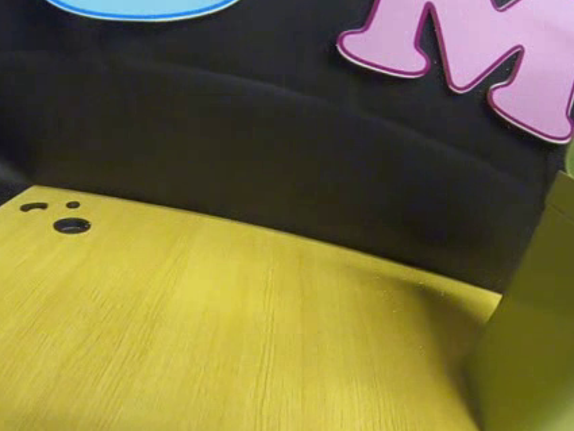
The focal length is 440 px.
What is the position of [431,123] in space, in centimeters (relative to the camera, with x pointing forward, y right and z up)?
(57.5, 20.5, 15.4)

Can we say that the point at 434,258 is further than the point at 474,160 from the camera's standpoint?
Yes

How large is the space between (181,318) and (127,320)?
0.195 ft

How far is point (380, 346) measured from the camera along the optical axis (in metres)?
0.491

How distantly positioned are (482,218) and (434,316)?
0.655 ft

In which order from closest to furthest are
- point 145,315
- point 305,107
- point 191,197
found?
1. point 145,315
2. point 305,107
3. point 191,197

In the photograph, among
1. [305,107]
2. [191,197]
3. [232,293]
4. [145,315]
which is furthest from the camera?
[191,197]

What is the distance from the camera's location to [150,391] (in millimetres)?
317

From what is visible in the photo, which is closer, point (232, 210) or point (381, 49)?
point (381, 49)

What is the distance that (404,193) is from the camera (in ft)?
2.103

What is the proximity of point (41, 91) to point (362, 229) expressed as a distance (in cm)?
53.2

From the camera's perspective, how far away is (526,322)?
1.292ft

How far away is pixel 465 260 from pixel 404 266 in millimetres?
115

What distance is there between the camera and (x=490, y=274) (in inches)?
27.38

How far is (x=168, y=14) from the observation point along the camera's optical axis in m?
0.492

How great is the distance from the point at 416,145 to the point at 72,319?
509 mm

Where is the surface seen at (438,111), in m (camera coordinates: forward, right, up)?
(0.564, 0.213, 0.173)

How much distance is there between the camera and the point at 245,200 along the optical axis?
0.661 m

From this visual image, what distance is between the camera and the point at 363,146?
0.602m

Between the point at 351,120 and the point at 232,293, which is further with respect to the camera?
the point at 351,120

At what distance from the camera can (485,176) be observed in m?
0.611

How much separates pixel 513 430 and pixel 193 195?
1.824 feet

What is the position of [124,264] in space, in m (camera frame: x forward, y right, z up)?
(0.514, -0.203, -0.065)
